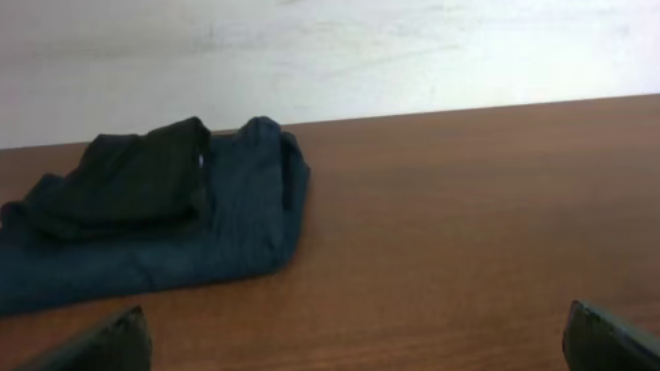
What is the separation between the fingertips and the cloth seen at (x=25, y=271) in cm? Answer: 34.2 centimeters
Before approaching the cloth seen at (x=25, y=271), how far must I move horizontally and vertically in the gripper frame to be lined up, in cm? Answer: left by 25.4 centimeters, down by 13.6 centimeters
